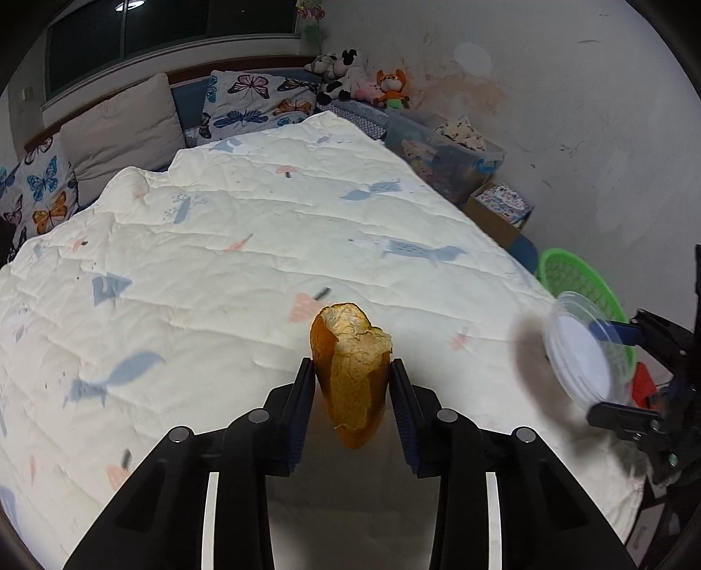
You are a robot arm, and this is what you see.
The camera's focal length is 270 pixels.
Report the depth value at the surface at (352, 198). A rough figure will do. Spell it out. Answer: twenty-eight centimetres
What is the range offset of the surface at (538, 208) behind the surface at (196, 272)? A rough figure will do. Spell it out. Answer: sixty-two centimetres
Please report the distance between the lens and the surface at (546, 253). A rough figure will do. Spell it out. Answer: thirty-five centimetres
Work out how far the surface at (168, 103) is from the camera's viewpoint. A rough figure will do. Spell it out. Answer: seventy-seven centimetres
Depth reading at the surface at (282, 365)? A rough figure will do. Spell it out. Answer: sixteen centimetres
